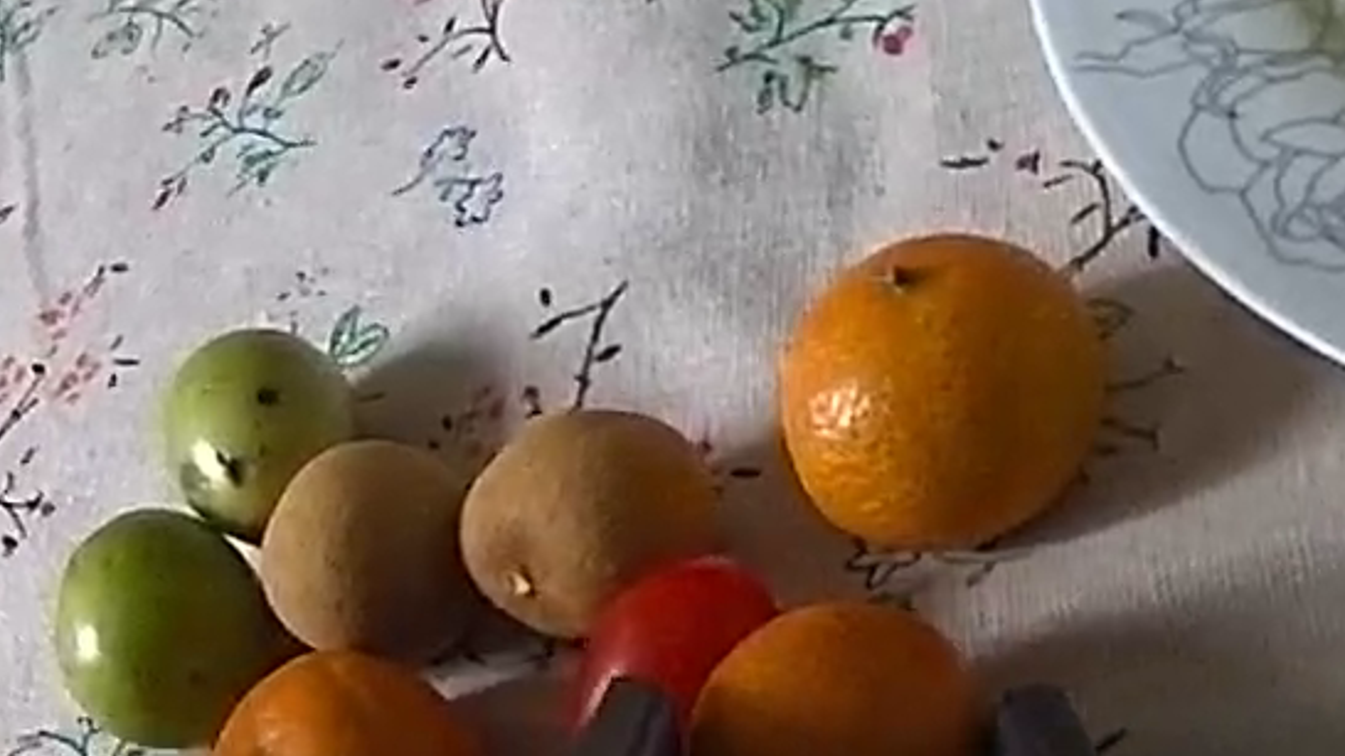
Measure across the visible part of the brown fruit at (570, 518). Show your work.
Physical size ≈ 2.8 cm
Opposite edges: (477, 582), (684, 441)
Size in the image = √((684 - 477)² + (582 - 441)²) = 250 px
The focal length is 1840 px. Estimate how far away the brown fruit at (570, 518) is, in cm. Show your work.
Distance from the camera = focal length × physical size / size in the image = 1840 × 2.8 / 250 = 20.6 cm
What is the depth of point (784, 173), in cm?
24.5
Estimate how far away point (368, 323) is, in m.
0.265
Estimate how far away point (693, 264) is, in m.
0.239
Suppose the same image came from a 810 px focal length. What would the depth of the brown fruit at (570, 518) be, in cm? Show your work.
Distance from the camera = focal length × physical size / size in the image = 810 × 2.8 / 250 = 9.1 cm
